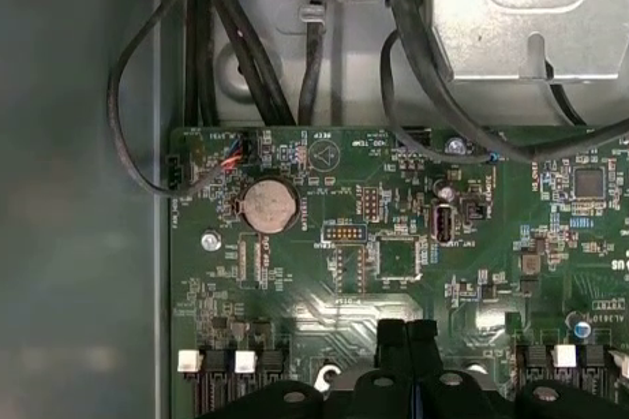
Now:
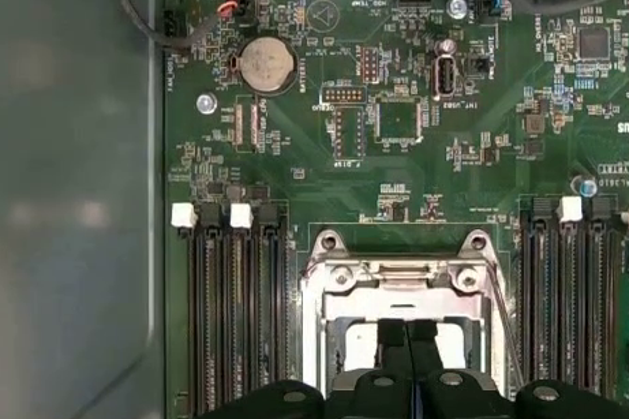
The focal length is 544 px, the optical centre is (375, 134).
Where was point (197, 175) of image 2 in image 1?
[201, 310]
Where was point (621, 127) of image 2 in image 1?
[615, 264]
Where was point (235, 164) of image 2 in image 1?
[239, 300]
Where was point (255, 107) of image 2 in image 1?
[259, 244]
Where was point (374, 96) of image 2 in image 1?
[374, 234]
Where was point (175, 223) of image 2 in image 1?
[181, 367]
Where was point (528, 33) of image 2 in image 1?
[525, 173]
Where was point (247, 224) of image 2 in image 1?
[251, 368]
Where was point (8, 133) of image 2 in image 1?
[23, 353]
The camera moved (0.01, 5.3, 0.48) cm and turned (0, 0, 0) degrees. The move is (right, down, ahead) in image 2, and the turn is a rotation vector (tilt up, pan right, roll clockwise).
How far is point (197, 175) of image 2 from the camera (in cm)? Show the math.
Same point in image 1: (201, 310)
Lens distortion: small
Without the rotation = (201, 310) rotated by (0, 0, 0) degrees = (201, 310)
Disparity in y = 310 - 175 = 135 px
Pixels from centre = 310 - 134 = 176 px
Depth = (focal length · move down - pixels from centre · move ahead) / disparity = (544 · 5.3 - 176 · 0.48) / 135 = (2883.2 - 84.48) / 135 = 2798.72 / 135 = 20.7 cm
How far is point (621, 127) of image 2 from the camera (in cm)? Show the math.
Same point in image 1: (615, 264)
Lens distortion: small
Without the rotation = (615, 264) rotated by (0, 0, 0) degrees = (615, 264)
Disparity in y = 264 - 127 = 137 px
Pixels from centre = 264 - 134 = 130 px
Depth = (focal length · move down - pixels from centre · move ahead) / disparity = (544 · 5.3 - 130 · 0.48) / 137 = (2883.2 - 62.4) / 137 = 2820.8 / 137 = 20.6 cm
